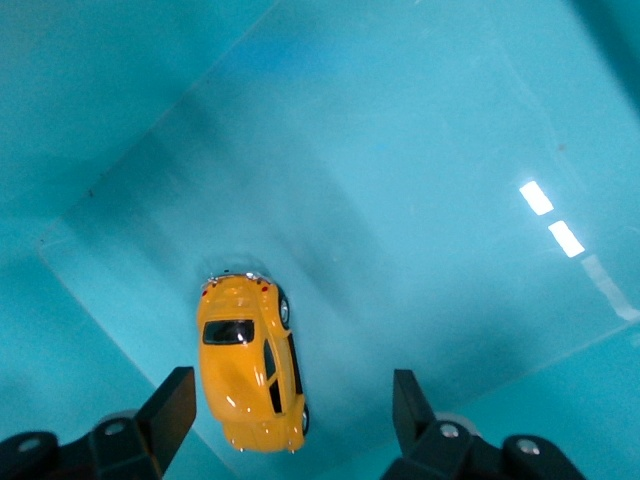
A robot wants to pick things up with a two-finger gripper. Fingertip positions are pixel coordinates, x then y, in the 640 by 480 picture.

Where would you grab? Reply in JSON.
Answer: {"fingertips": [[189, 376], [340, 386]]}

